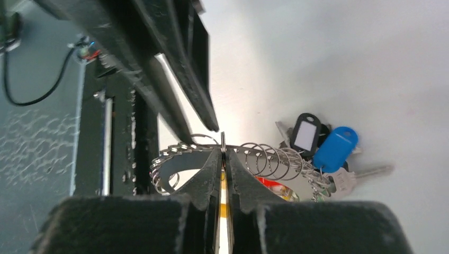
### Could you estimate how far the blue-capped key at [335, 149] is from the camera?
7.2 in

